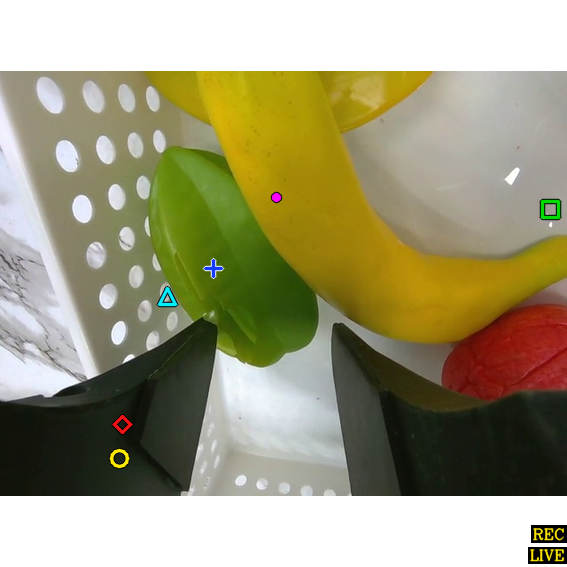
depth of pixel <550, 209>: 13.7 centimeters
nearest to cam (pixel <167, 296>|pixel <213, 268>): Pixel <213, 268>
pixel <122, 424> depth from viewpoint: 6.6 centimeters
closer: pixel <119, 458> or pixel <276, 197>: Pixel <119, 458>
